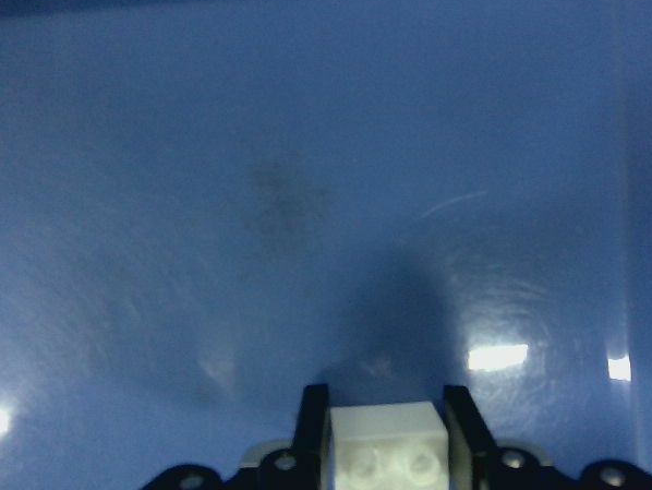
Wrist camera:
Which direction along each gripper axis, and how far, to get the fingertips on the white block at (x=390, y=446)? In cm, please. Just the number. Positive means right and down and forward.
(-0.1, 0.0, -2.0)
